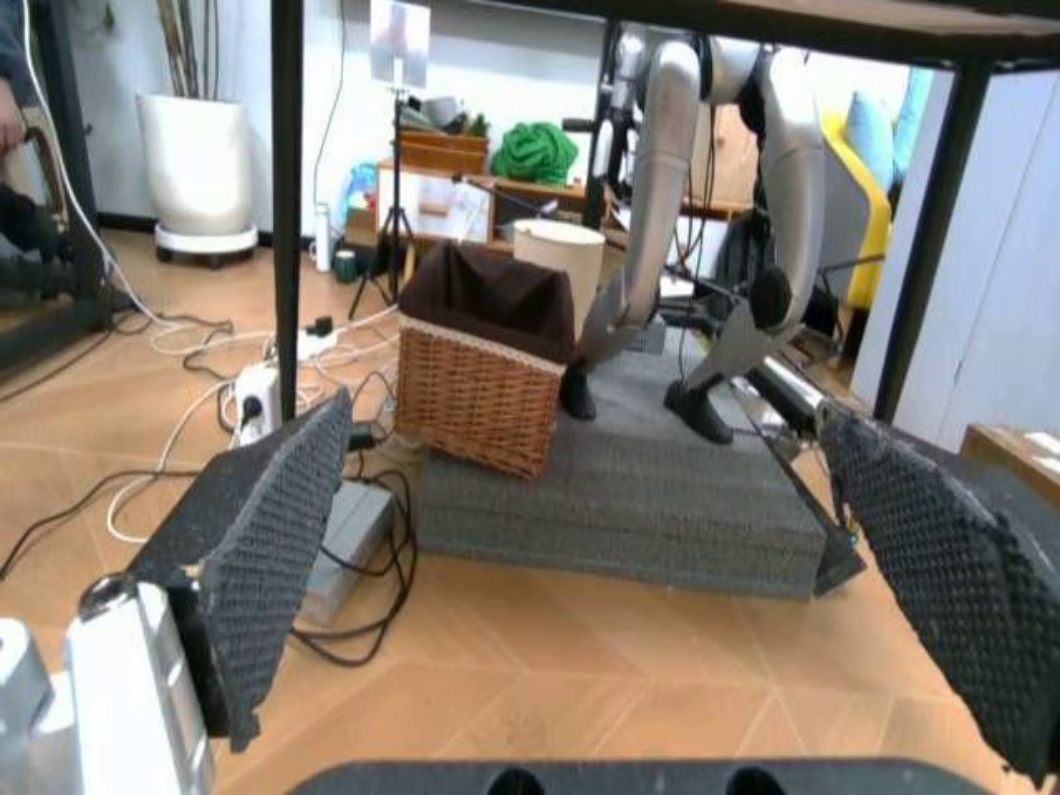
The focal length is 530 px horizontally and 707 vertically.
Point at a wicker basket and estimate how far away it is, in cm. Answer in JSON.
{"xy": [476, 398], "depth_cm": 96.7}
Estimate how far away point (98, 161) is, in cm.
239.3
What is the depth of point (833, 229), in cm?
203.5
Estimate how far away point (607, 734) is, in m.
0.747
